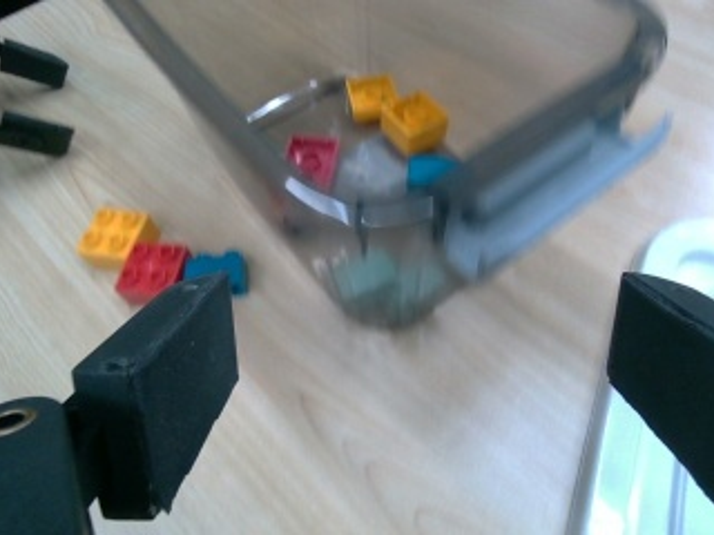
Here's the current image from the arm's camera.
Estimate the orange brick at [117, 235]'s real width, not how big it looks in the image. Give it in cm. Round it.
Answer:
approximately 4 cm
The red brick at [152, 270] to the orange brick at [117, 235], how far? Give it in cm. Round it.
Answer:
approximately 4 cm
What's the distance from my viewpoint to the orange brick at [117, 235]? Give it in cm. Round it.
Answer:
approximately 27 cm
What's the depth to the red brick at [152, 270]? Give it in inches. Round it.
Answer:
approximately 10 in
